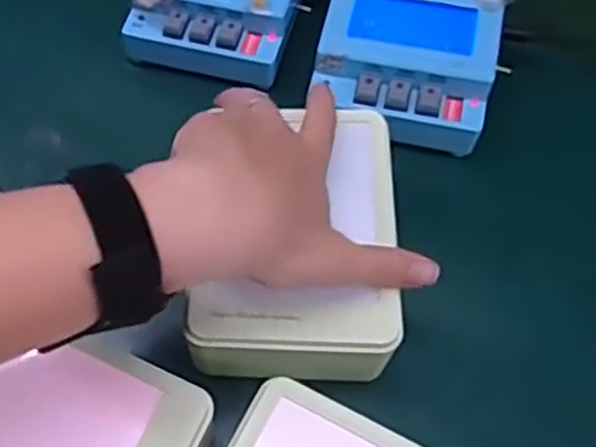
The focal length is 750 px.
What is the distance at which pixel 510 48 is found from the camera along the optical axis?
0.488m

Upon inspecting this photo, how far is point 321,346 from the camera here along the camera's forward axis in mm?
359

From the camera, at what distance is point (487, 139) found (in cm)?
47.2

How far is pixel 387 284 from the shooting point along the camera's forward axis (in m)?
0.360

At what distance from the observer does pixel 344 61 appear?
1.501ft

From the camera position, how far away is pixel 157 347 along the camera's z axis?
42.8 cm

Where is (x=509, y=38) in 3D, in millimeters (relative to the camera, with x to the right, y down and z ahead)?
(125, -112, 493)

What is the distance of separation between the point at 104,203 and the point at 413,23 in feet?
0.832

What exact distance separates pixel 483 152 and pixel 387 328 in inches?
6.09

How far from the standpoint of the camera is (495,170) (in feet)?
1.520

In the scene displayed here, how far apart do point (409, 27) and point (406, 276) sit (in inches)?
6.99

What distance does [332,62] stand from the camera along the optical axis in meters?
0.460

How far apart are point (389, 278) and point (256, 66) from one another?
0.182 m

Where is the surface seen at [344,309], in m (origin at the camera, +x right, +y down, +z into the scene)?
(0.021, 0.041, 0.366)

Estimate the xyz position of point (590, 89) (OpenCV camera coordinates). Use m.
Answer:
(0.166, -0.078, 0.477)

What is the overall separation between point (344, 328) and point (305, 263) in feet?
0.184

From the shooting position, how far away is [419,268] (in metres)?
0.369
